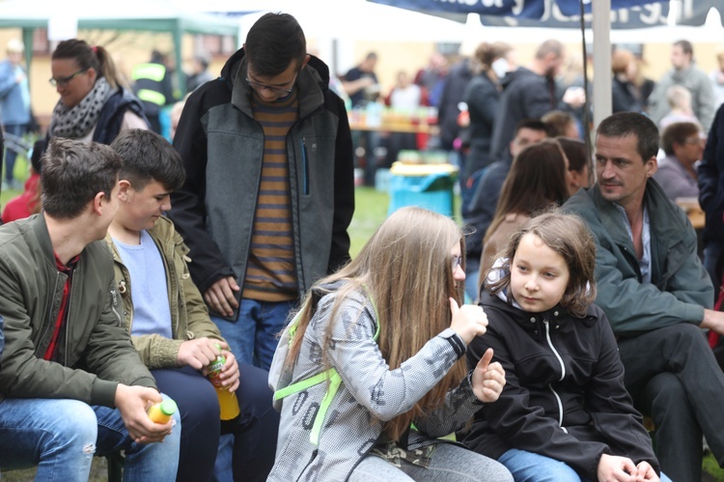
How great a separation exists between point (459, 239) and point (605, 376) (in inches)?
31.8

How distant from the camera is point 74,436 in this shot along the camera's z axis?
307 centimetres

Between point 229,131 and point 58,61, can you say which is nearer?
point 229,131

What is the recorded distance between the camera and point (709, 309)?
427 centimetres

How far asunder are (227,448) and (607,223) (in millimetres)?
1836

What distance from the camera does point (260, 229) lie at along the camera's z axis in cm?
408

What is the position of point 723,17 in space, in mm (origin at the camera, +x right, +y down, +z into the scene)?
(2187, -1349, 6090)

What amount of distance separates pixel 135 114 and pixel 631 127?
2.80m

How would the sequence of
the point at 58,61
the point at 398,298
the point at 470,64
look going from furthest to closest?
the point at 470,64, the point at 58,61, the point at 398,298

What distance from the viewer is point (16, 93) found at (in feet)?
56.1

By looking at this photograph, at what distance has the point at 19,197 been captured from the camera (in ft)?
18.0

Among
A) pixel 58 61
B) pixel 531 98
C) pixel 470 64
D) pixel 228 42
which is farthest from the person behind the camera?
pixel 228 42

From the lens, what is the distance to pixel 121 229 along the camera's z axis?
3.77 metres

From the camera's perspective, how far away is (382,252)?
3.10m

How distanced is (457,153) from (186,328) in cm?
1115

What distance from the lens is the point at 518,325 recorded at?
3475 millimetres

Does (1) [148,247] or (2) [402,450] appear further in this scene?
(1) [148,247]

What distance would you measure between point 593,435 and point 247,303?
1455 mm

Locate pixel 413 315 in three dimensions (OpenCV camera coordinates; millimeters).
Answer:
(157, 226, 3061)

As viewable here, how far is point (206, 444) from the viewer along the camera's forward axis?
3.63 m

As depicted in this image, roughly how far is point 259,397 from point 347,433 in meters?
0.94

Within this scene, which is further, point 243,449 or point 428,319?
point 243,449

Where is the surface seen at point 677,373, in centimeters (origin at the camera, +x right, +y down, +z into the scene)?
(126, 53, 404)
